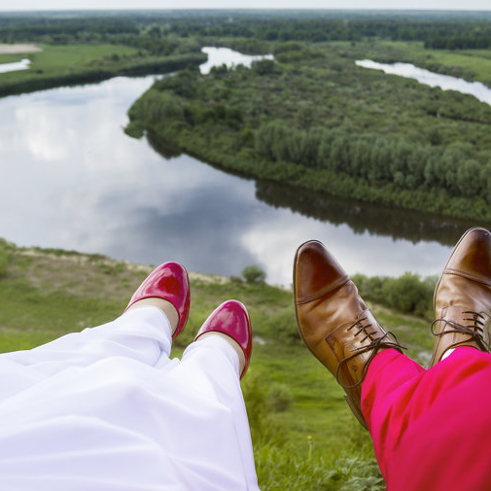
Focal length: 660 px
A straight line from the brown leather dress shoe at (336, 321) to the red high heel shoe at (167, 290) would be 24.1 cm long.
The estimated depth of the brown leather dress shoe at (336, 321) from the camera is 86.4 cm.
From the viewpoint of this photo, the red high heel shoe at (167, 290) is 93.1 cm away.
